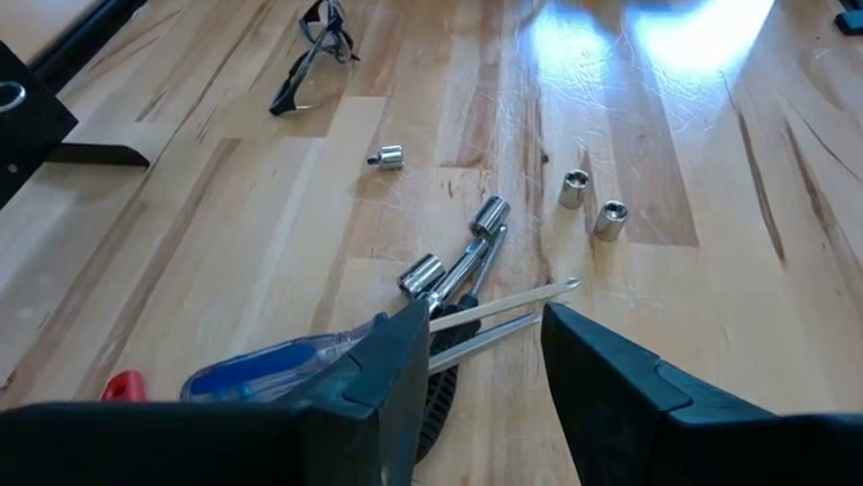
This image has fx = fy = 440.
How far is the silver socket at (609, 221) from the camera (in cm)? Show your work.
True size ≈ 2.5 cm
Edges: (600, 239), (619, 202)
Size in pixels = √((619 - 600)² + (239 - 202)²) = 42 px
Distance = focal length × true size / size in pixels = 440 × 2.5 / 42 = 26.2 cm
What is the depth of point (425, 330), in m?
0.09
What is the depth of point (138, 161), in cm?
33.6
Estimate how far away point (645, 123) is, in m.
0.34
